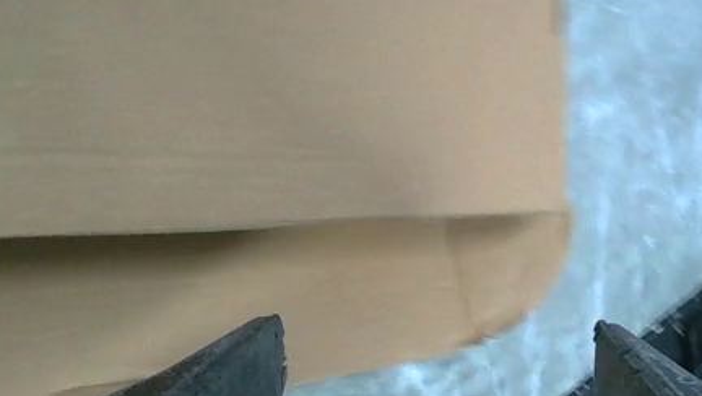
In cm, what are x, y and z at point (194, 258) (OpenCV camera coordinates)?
(-4.9, 2.0, 23.7)

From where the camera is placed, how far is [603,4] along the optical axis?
0.35m

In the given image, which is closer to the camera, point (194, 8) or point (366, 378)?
point (194, 8)

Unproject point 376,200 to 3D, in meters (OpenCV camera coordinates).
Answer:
(0.008, 0.001, 0.198)

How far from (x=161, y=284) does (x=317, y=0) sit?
10.3cm

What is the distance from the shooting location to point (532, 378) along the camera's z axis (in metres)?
0.33

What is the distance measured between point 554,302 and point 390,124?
0.575ft

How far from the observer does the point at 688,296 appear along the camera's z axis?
0.40 m

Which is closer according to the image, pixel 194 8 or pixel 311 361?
pixel 194 8

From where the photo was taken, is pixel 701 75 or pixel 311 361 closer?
pixel 311 361

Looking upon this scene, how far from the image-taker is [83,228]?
0.523 feet

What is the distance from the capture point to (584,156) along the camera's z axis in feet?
1.12

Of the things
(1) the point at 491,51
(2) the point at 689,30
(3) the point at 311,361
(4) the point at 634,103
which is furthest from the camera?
(2) the point at 689,30

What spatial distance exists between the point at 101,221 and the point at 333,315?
0.400ft

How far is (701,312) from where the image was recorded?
15.77 inches

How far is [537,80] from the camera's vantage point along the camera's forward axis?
232mm

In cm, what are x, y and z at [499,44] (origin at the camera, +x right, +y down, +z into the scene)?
(4.8, -4.9, 22.2)

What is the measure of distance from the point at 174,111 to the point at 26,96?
0.03 m

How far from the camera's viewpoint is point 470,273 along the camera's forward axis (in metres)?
0.28

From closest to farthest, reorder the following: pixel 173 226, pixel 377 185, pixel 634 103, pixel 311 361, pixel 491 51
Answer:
1. pixel 173 226
2. pixel 377 185
3. pixel 491 51
4. pixel 311 361
5. pixel 634 103

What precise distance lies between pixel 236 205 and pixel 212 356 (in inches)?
2.46

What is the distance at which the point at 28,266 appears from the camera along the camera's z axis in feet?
0.70

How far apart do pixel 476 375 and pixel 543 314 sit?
4.9cm
